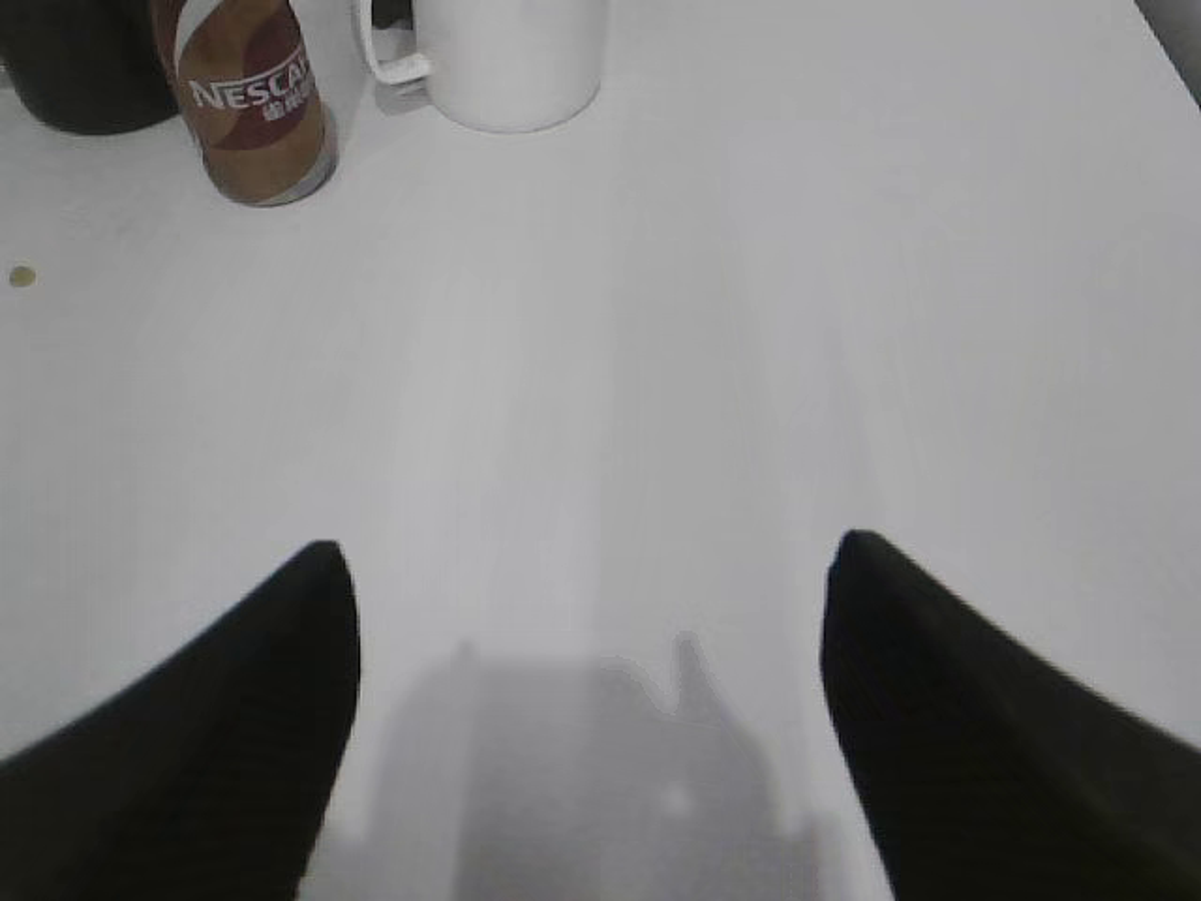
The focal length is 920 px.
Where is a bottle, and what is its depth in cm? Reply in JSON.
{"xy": [235, 61], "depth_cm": 34.7}
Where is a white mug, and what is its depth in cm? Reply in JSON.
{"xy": [501, 64], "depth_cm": 40.7}
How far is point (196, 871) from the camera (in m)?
0.075
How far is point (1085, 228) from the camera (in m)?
0.397
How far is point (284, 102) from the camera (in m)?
0.368
